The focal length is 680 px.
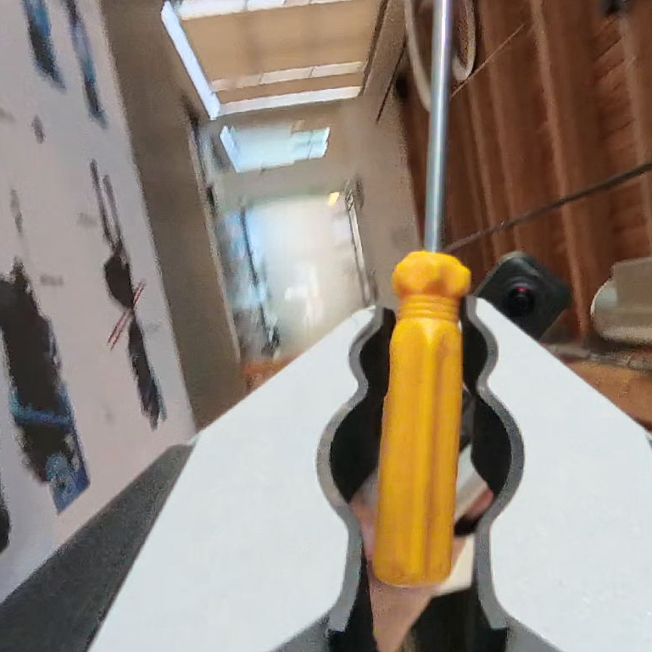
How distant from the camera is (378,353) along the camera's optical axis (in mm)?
124

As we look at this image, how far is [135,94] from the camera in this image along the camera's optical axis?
0.306m

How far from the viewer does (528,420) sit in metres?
0.095

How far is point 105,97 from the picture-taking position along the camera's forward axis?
0.246m

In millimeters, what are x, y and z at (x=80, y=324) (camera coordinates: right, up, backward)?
(-54, -1, -170)

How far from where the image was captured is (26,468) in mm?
122

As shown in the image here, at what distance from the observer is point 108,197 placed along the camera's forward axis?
0.734 ft

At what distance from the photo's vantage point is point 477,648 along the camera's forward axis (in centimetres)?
7.6

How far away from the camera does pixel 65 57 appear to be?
0.689 ft

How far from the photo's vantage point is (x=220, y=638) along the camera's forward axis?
0.070 metres
